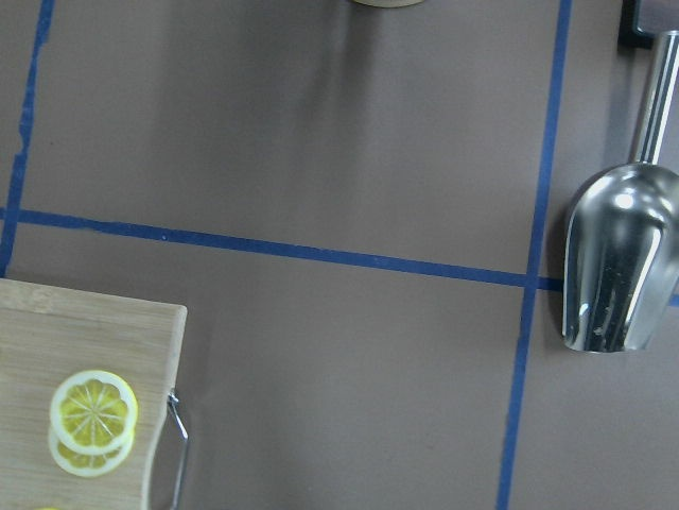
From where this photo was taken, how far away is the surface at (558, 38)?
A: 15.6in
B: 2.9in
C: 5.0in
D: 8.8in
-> A
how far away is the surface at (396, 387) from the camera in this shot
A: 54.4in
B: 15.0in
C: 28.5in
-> B
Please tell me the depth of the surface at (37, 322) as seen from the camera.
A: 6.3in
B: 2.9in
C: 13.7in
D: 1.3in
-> C
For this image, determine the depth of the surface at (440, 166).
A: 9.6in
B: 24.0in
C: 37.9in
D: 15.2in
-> D
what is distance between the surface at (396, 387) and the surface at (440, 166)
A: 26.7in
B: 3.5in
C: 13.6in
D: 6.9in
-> D
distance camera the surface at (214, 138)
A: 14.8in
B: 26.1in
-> A
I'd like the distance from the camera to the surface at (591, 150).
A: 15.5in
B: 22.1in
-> A
